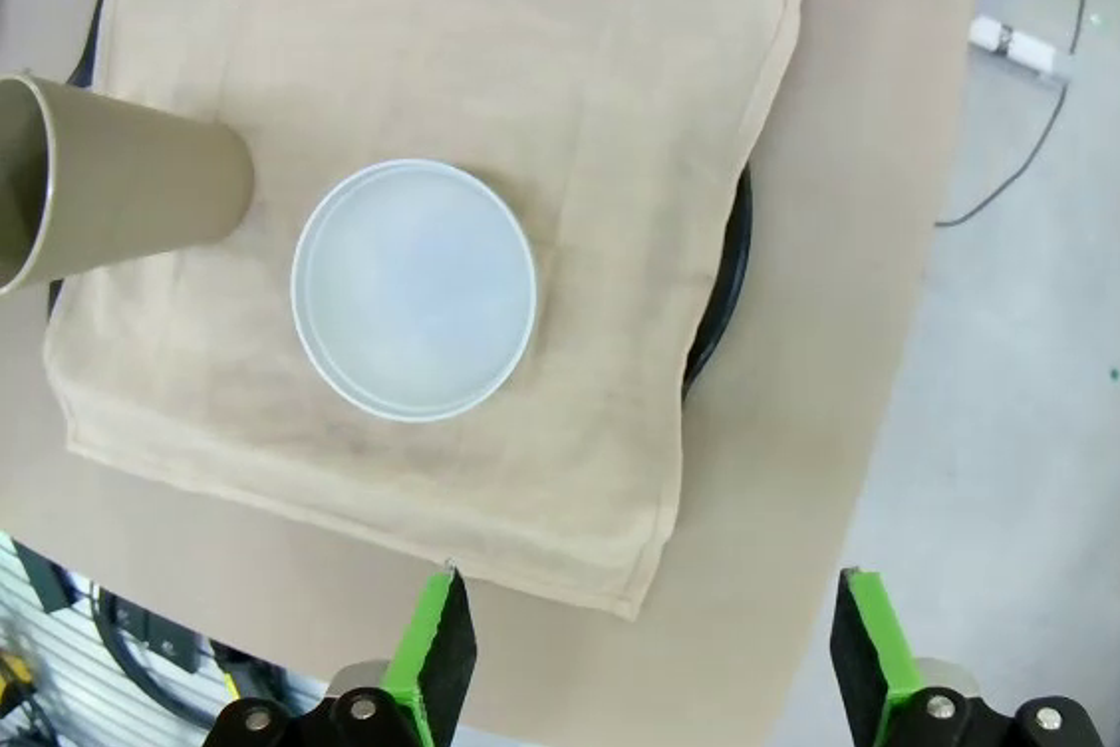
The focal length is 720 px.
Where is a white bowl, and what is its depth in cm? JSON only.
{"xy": [418, 291], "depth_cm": 32.8}
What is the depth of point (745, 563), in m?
0.38
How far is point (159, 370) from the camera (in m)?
0.36
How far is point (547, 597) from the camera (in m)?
0.39
